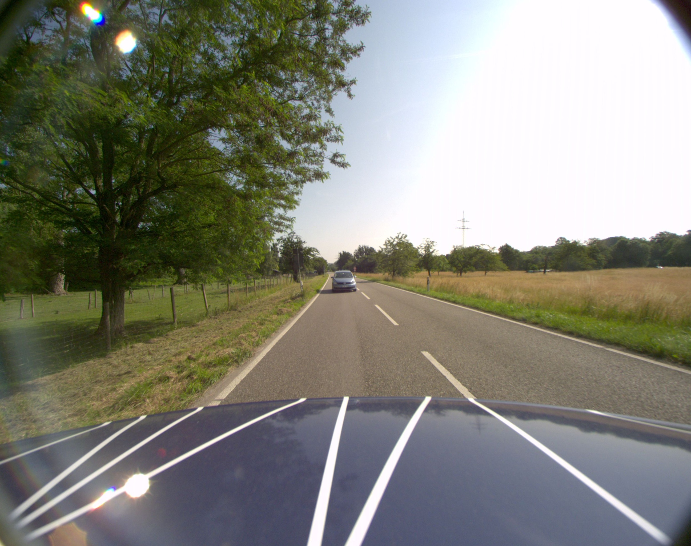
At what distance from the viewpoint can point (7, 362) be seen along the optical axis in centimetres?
743

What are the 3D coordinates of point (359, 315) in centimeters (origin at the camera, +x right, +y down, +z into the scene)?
(45, 145, 877)

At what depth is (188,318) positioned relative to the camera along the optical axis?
1343 cm

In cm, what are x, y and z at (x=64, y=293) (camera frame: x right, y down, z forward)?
(-4317, 279, 3707)

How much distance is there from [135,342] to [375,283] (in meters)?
19.4

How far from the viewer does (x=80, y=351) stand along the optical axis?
7.95m

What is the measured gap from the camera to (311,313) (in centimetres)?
979

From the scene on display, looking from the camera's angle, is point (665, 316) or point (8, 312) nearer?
point (665, 316)

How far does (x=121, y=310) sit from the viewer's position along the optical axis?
9.58m

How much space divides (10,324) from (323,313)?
19.9 metres

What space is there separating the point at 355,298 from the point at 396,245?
22038 mm

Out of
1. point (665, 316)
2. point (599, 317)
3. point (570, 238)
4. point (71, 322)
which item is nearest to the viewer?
point (665, 316)

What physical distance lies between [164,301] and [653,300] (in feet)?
103

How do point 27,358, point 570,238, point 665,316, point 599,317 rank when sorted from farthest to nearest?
point 570,238
point 27,358
point 599,317
point 665,316

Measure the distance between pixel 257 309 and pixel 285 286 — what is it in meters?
14.5

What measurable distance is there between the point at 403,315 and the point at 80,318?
20059 millimetres

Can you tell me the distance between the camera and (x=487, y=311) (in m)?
8.12

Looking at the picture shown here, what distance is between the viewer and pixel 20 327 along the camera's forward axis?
43.4ft

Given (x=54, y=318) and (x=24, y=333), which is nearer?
(x=24, y=333)

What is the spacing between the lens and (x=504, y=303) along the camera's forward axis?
32.1ft

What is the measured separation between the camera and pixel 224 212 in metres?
4.98

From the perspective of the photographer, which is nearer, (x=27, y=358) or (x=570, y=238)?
(x=27, y=358)

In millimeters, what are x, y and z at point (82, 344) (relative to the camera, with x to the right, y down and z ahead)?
(-9425, 2442, 8648)
